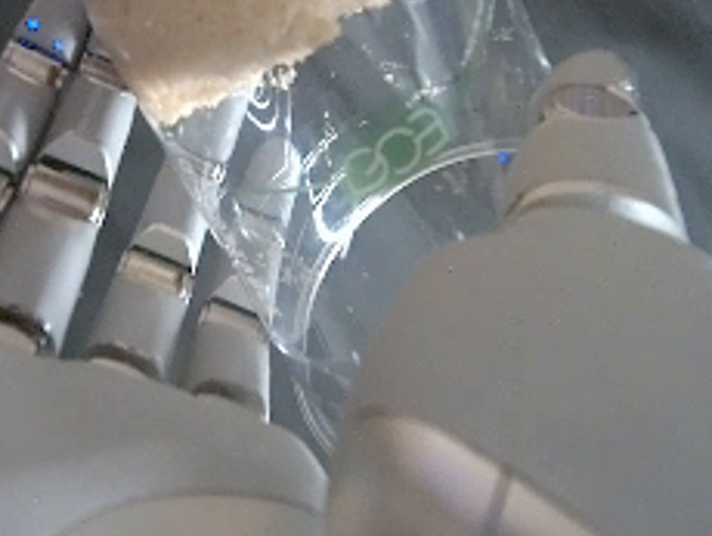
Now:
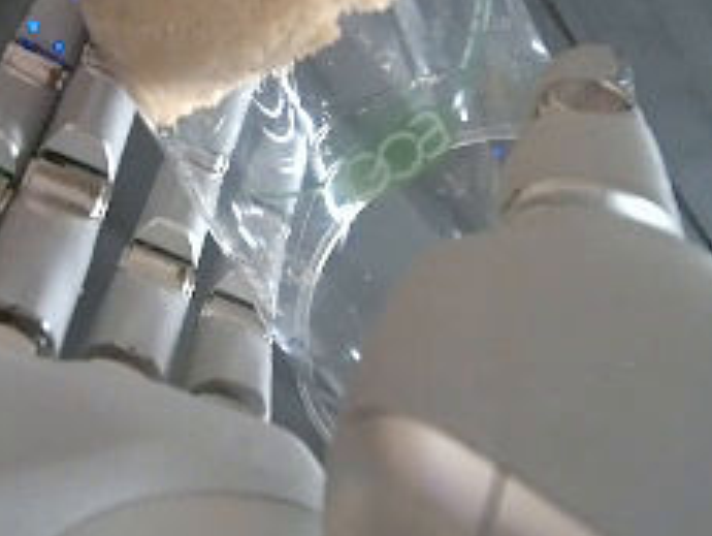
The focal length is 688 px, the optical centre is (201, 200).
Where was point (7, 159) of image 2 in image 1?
on the gripper
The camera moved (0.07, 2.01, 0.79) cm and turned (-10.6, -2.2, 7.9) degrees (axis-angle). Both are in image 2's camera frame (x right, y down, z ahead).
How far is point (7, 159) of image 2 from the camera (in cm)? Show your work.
In image 1: it moves with the camera, so can't triangulate
Estimated depth: about 11.3 cm
